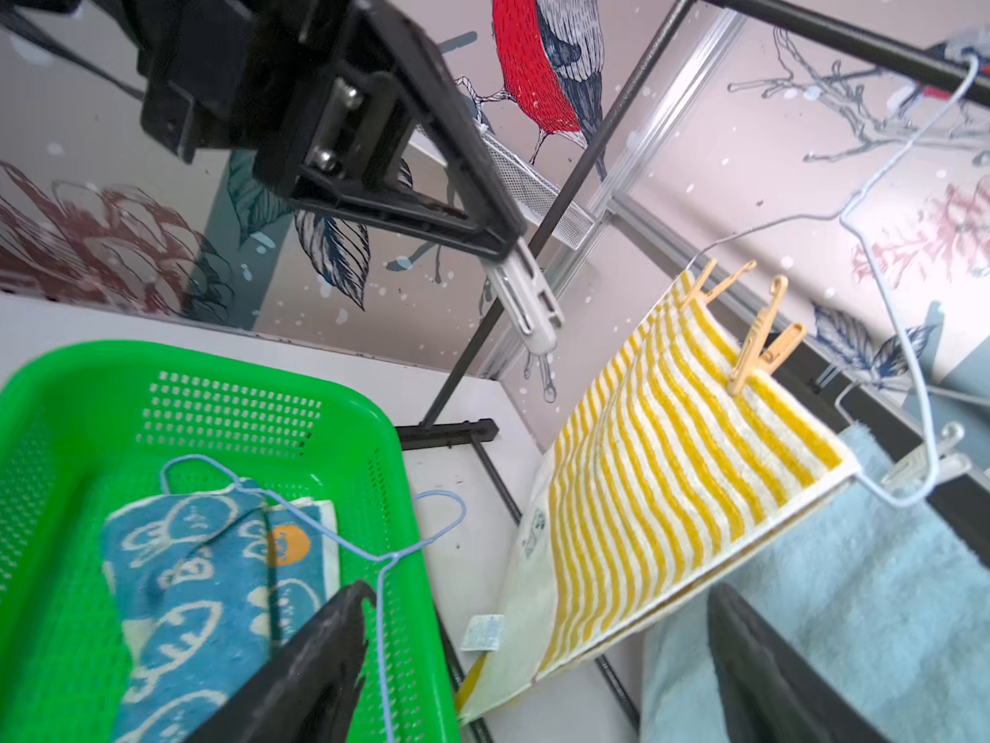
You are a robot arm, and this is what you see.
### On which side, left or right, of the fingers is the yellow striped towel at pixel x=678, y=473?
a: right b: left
a

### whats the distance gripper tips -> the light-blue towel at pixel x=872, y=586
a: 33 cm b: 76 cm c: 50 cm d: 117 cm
a

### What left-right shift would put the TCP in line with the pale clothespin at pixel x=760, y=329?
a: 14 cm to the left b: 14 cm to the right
b

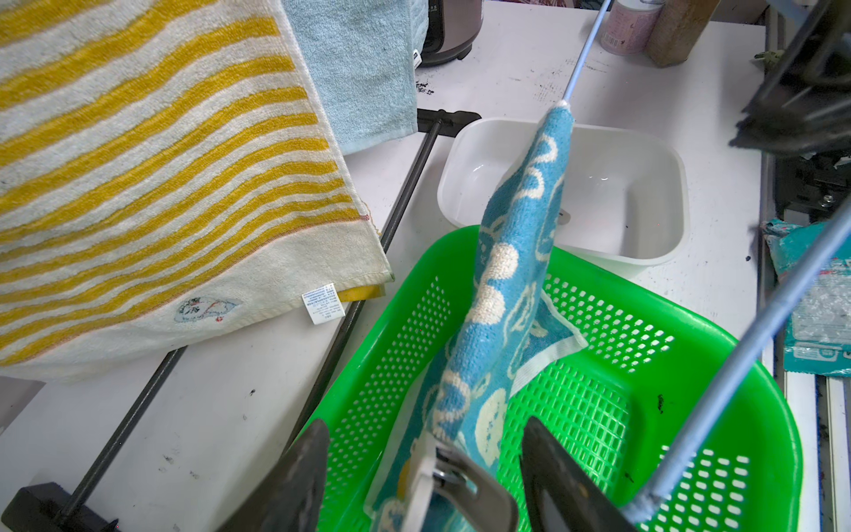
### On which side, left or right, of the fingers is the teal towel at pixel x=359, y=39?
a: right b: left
b

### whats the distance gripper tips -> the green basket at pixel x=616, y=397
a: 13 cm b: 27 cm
b

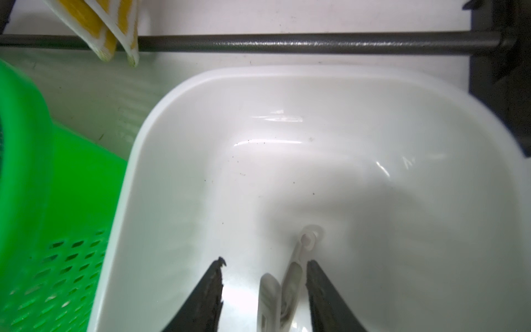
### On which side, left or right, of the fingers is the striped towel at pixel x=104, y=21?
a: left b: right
a

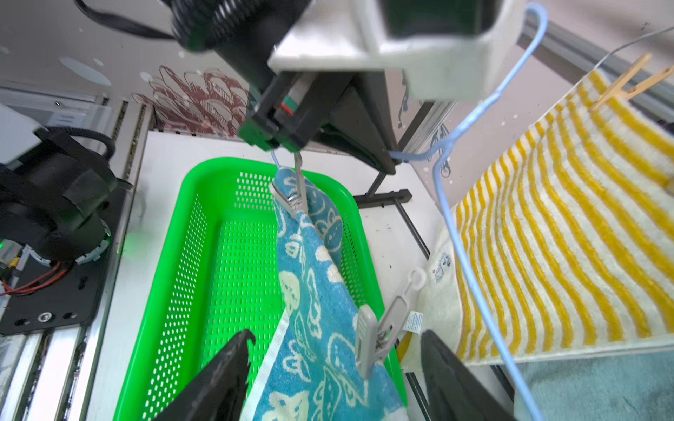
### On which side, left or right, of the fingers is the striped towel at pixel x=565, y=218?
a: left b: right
b

